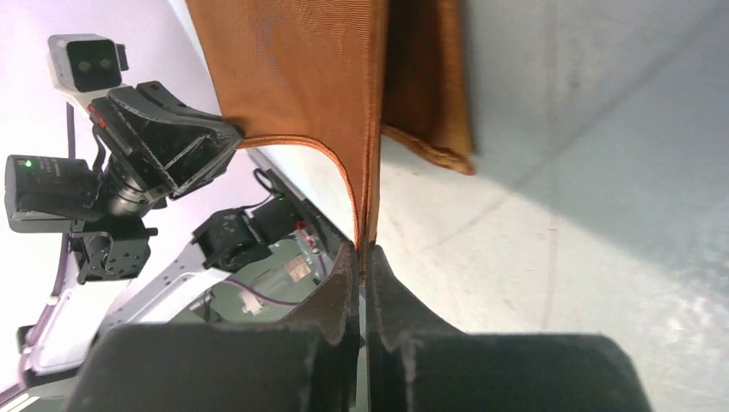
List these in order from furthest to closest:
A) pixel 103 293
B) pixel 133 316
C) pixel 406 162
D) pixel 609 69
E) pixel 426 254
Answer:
pixel 133 316 → pixel 103 293 → pixel 426 254 → pixel 406 162 → pixel 609 69

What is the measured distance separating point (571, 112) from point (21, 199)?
1.332 feet

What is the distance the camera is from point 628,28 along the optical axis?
69 millimetres

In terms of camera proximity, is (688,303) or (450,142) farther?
(450,142)

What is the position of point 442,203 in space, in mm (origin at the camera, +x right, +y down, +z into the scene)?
(35, -1, 173)

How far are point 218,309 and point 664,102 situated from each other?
1.02 metres

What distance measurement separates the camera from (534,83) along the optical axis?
94 millimetres

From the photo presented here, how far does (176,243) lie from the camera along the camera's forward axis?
2.779ft

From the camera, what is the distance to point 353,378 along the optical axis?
2.00 inches

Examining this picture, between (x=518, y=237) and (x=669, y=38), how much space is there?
0.08 metres

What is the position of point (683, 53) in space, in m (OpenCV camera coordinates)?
(0.055, -0.027, 0.064)

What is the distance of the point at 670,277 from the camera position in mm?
91

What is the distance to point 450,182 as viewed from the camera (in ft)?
0.51

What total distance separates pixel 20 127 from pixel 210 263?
42.1 centimetres

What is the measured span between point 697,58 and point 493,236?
0.313 feet

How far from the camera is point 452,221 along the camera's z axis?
174mm

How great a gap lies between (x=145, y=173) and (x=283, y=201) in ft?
0.87

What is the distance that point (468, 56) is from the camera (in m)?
0.11

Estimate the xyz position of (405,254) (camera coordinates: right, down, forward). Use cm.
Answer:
(2.7, 3.4, 26.5)

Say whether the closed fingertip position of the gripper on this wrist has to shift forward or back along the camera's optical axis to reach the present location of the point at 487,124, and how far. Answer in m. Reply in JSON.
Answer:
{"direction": "back", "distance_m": 0.032}

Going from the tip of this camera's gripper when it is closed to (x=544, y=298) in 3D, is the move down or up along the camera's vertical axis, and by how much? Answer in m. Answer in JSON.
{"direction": "down", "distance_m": 0.019}

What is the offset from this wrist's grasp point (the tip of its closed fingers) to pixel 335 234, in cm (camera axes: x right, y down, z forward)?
(-3.7, 1.8, 30.2)

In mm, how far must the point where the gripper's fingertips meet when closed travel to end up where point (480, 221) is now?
50

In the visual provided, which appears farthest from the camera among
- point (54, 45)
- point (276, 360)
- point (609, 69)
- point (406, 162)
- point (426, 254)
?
point (54, 45)

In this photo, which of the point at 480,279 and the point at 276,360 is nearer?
the point at 276,360

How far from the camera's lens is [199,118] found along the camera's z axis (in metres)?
0.30
